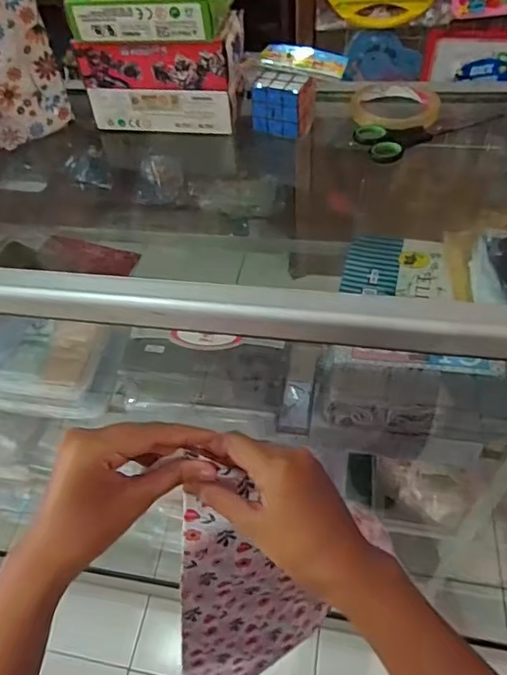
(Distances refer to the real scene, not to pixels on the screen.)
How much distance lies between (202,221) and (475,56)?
976 mm

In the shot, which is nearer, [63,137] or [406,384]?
[406,384]

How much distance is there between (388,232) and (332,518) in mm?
1409

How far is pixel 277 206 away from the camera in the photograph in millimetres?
1782

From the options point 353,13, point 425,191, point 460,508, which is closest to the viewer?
point 460,508

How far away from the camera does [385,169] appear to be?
1511mm

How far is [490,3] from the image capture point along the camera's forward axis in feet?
3.903

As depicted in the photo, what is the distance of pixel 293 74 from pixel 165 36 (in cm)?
13.6

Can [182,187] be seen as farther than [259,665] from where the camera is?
Yes

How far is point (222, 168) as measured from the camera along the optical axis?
177.0 centimetres

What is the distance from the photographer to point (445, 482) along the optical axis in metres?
0.713

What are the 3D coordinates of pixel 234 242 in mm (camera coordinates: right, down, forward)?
(-73, -351, 1973)

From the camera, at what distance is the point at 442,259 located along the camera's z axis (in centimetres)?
73.8

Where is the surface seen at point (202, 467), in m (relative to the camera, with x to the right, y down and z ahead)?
(-0.033, 0.082, 0.342)

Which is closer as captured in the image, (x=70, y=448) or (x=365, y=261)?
(x=70, y=448)

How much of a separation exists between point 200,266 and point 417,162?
88.9cm

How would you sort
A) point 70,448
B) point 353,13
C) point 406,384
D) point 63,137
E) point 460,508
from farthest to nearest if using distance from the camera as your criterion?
point 63,137 → point 353,13 → point 460,508 → point 406,384 → point 70,448

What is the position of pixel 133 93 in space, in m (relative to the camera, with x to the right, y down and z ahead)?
(-0.132, -0.268, 0.580)

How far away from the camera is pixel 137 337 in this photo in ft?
1.881

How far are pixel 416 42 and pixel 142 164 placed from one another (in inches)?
36.95

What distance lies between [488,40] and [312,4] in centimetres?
41.5

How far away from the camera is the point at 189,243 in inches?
79.58

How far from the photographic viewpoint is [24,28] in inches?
21.10
